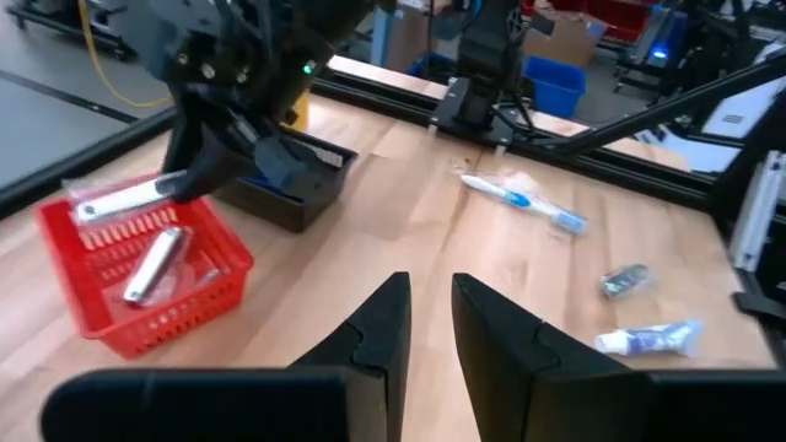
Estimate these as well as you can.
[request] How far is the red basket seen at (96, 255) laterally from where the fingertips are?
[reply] 27.4 cm to the left
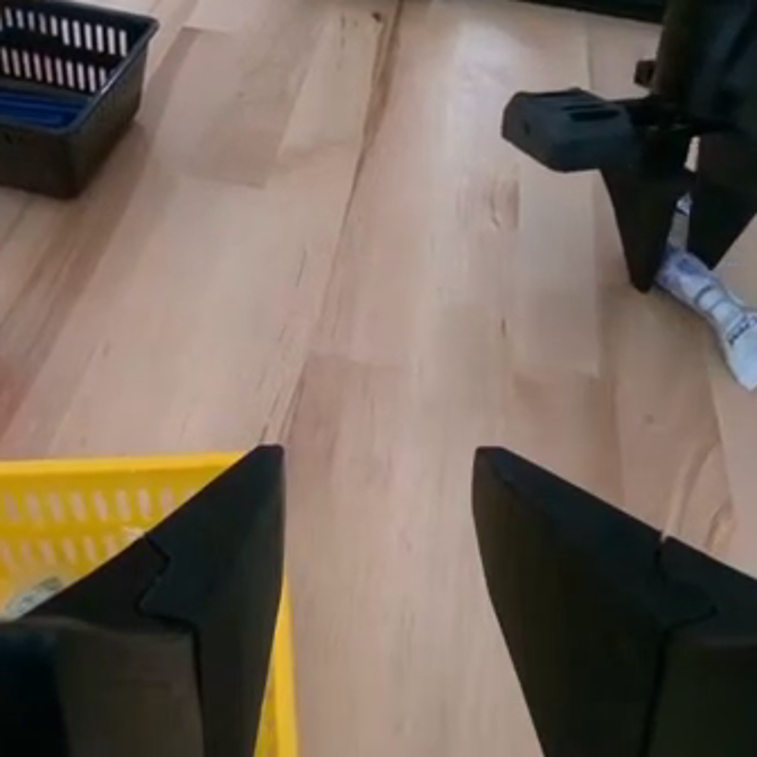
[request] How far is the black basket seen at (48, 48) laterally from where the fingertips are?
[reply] 16.5 cm to the left
